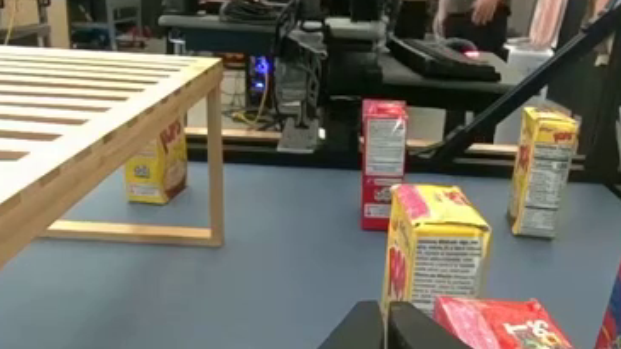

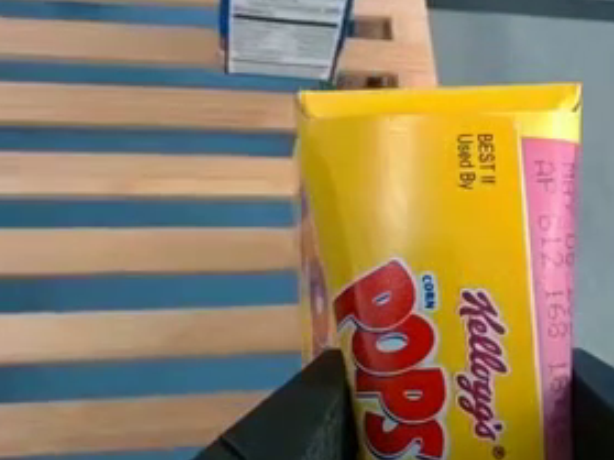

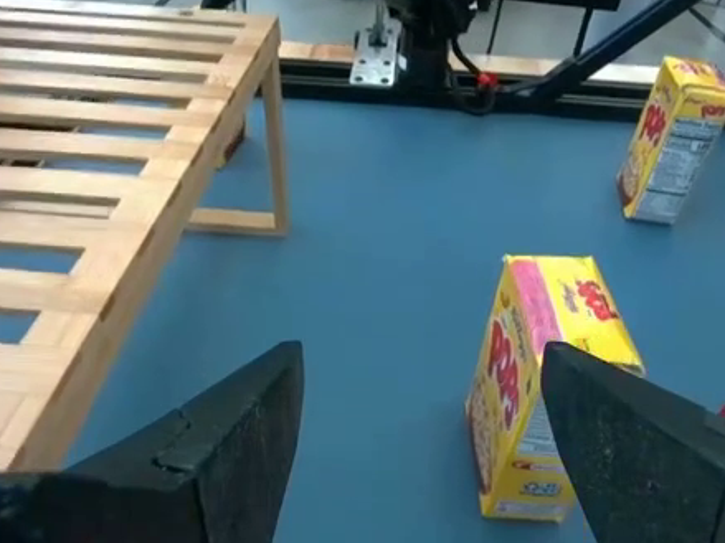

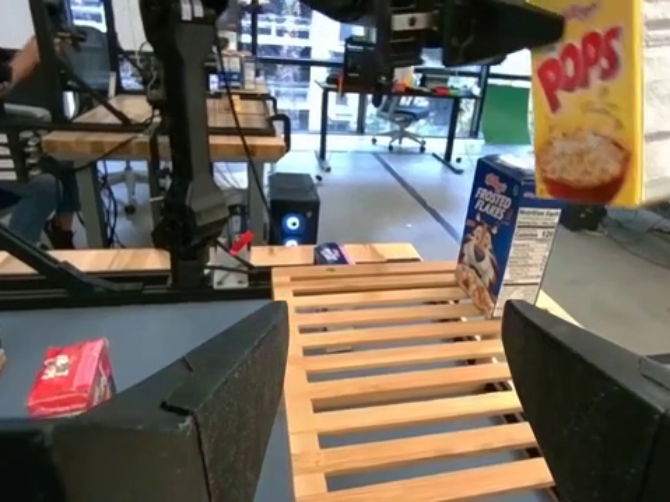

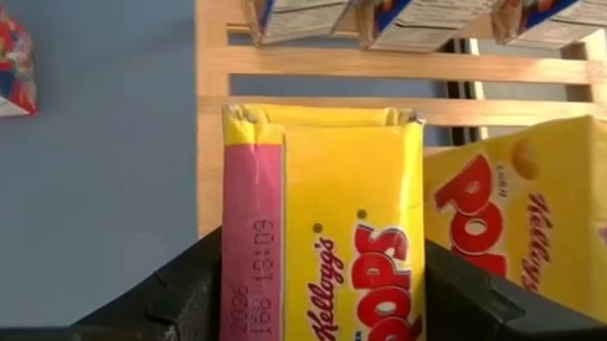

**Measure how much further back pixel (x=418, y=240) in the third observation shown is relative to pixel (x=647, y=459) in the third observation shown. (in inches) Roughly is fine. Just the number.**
15

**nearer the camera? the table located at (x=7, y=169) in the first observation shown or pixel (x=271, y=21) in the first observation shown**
table located at (x=7, y=169) in the first observation shown

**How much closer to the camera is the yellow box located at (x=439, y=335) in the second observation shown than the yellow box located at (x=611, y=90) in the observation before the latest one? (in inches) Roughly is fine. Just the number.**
5

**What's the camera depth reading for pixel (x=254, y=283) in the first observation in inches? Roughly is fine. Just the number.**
18

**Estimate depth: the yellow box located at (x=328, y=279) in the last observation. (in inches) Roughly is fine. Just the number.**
3

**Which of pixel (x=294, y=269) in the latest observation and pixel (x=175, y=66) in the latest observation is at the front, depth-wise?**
pixel (x=294, y=269) in the latest observation

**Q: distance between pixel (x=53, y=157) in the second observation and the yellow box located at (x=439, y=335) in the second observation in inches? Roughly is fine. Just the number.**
7

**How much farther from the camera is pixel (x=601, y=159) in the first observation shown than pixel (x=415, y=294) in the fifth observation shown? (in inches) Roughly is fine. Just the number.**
26

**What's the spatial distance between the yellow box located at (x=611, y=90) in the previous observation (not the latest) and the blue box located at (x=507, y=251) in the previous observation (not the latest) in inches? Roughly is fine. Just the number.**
6

